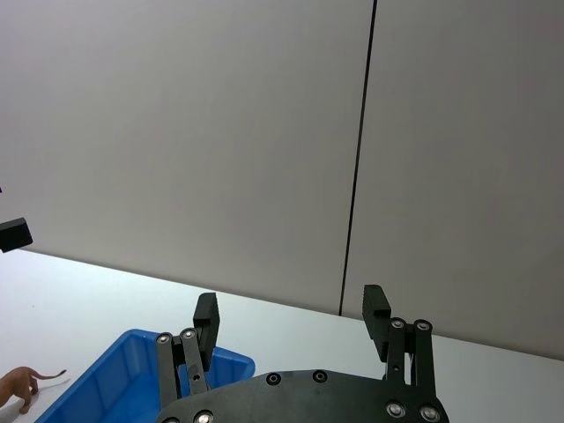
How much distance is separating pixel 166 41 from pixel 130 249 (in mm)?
387

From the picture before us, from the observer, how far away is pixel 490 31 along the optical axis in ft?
1.269

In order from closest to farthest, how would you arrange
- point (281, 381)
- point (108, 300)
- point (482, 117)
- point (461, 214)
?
1. point (281, 381)
2. point (482, 117)
3. point (461, 214)
4. point (108, 300)

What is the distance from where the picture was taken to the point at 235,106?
1.693 feet

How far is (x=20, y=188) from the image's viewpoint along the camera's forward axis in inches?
27.72

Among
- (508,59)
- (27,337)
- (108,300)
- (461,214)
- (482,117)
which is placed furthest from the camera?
(108,300)

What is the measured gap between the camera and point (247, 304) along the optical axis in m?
0.606

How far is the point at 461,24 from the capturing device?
393mm

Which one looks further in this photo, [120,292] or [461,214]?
[120,292]

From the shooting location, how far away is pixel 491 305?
0.502 metres

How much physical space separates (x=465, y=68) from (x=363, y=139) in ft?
0.473

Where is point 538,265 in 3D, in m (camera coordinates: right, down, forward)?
(0.347, 0.072, 0.460)

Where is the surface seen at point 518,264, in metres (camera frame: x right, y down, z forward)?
(0.325, 0.072, 0.468)

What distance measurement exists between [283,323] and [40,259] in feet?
1.723

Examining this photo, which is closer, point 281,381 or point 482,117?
point 281,381

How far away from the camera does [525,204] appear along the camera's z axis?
1.438 ft

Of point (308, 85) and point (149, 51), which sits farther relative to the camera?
point (149, 51)

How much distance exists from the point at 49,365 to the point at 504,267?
2.121 feet

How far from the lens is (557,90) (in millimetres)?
386

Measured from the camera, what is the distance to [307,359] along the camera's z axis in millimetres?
496

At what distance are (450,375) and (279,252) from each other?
303 mm

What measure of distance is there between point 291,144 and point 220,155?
11.9 cm

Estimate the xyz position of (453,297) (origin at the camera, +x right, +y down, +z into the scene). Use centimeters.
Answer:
(26.0, 12.8, 51.6)
